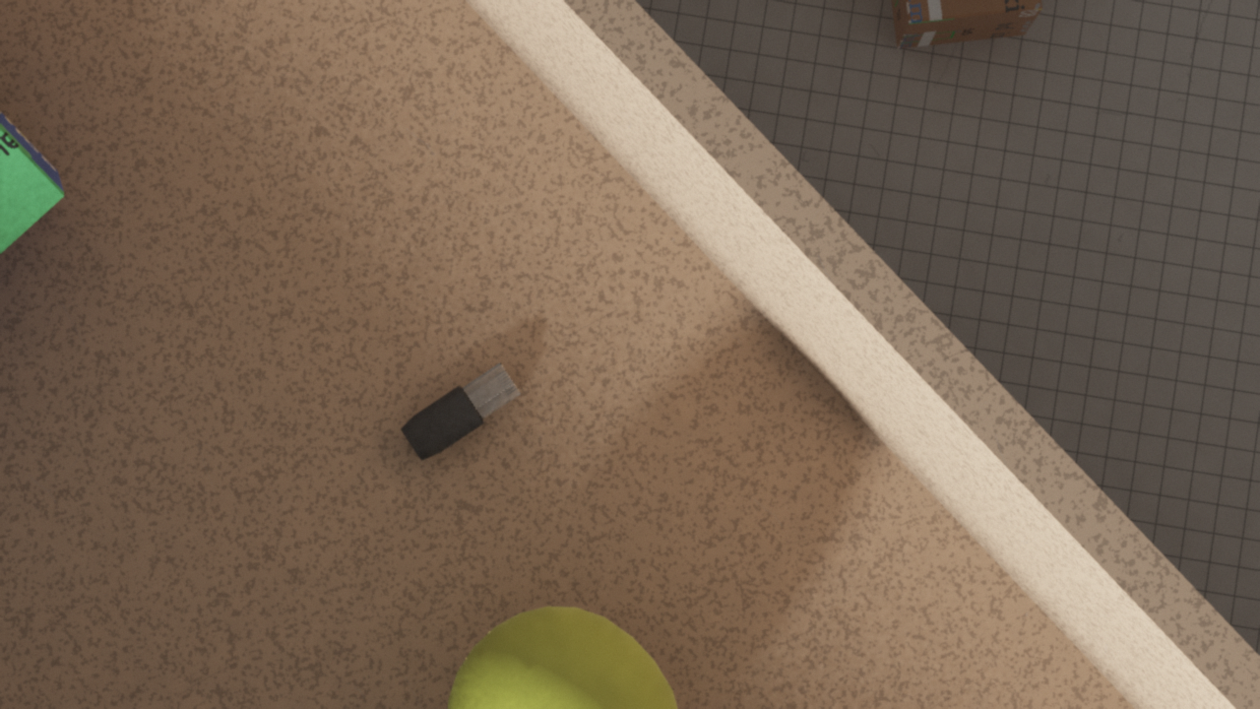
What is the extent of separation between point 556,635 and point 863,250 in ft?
0.56

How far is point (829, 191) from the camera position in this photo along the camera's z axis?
82.9 cm

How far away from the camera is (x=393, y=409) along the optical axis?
0.82 m

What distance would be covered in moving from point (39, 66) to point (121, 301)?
0.08 meters

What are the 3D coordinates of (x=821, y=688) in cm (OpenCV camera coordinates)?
(6.2, 10.8, 81.0)

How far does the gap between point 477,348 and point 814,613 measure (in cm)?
14.0

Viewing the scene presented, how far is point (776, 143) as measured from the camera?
0.83 metres

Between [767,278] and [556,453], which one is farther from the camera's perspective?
[556,453]

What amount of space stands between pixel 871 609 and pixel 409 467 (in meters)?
0.16

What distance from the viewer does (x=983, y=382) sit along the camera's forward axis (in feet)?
2.14

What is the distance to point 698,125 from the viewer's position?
25.95 inches

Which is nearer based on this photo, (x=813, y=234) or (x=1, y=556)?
(x=813, y=234)

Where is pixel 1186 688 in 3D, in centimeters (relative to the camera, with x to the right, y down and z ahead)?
(15.2, 9.1, 68.6)

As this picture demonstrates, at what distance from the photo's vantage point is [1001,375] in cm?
82.3

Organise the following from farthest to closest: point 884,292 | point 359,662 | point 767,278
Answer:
point 359,662 → point 767,278 → point 884,292

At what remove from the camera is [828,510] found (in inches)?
32.11

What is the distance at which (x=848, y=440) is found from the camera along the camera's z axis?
2.683 ft
